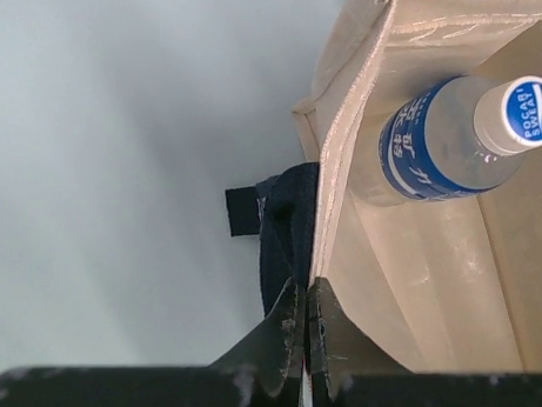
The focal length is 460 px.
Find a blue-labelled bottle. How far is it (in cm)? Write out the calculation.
Pixel: (456, 140)
Edge pixels: (447, 81), (463, 195)
Apparent span = sqrt((463 - 447)^2 + (195 - 81)^2) = 115 px
Actual span ≈ 5.7 cm
Distance = focal length * actual span / apparent span = 460 * 5.7 / 115 = 22.8 cm
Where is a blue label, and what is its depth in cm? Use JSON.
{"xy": [535, 107], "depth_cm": 19.5}
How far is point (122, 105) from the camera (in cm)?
35.5
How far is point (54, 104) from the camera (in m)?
0.345
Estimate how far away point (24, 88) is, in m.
0.341
